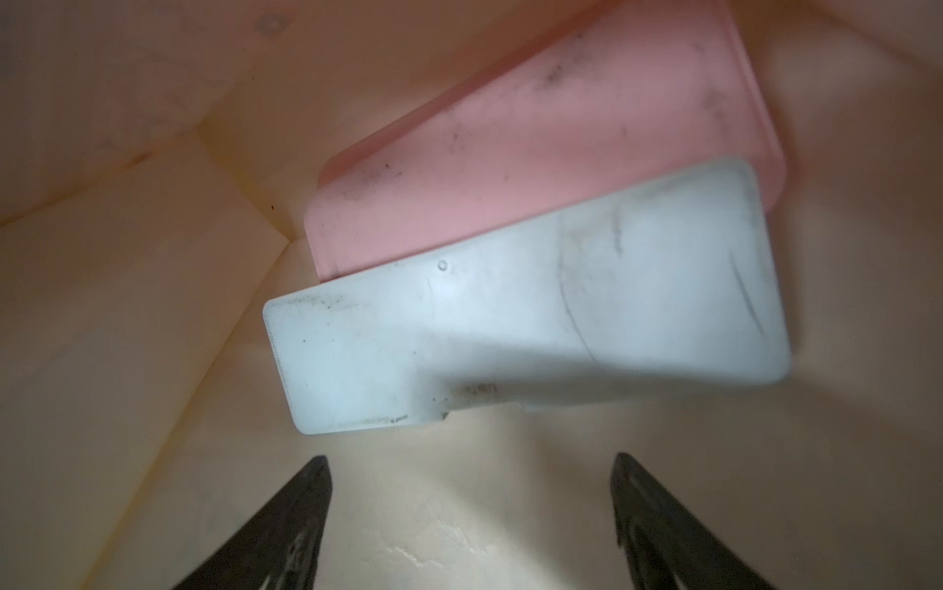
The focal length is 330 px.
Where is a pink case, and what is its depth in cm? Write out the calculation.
Location: (636, 101)
Edge pixels: (362, 159), (760, 95)
Apparent span = √((760 − 362)² + (159 − 95)²) = 403 px
Real span ≈ 16.6 cm
Depth = focal length × real span / apparent span = 330 × 16.6 / 403 = 13.6 cm
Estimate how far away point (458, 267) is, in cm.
12.8
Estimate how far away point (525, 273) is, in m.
0.122
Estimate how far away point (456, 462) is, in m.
0.150
